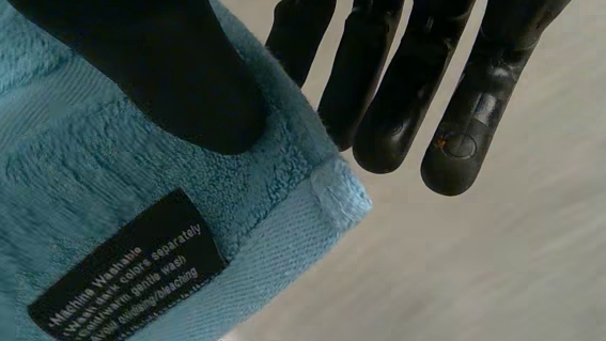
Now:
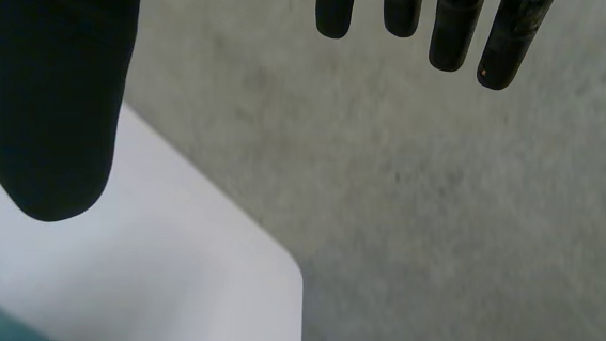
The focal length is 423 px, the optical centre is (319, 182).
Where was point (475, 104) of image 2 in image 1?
[440, 242]
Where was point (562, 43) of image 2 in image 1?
[529, 197]
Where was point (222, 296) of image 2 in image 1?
out of view
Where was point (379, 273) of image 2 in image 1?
out of view
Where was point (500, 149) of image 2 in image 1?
[462, 288]
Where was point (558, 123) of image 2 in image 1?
[521, 271]
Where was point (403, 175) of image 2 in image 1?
[364, 300]
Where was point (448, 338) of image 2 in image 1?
out of view
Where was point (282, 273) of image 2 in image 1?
out of view
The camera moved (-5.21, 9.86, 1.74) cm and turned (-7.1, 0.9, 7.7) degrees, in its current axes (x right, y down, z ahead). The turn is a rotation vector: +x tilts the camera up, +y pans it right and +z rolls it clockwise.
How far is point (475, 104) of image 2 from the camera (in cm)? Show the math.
In image 1: (440, 242)
Lens distortion: small
Without the rotation = (440, 242) rotated by (7.1, -0.9, -7.7) degrees = (435, 173)
Shift in y = 173 - 104 = 69 px
Pixels from centre = 173 - 182 = -9 px
Depth = (focal length × move down - pixels from centre × move ahead) / shift = (423 × 9.86 - (-9) × 1.74) / 69 = (4170.78 - (-15.66)) / 69 = 4186.44 / 69 = 60.7 cm
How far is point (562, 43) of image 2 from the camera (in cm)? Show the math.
In image 1: (529, 197)
Lens distortion: small
Without the rotation = (529, 197) rotated by (7.1, -0.9, -7.7) degrees = (519, 117)
Shift in y = 117 - 43 = 74 px
Pixels from centre = 117 - 182 = -65 px
Depth = (focal length × move down - pixels from centre × move ahead) / shift = (423 × 9.86 - (-65) × 1.74) / 74 = (4170.78 - (-113.1)) / 74 = 4283.88 / 74 = 57.9 cm
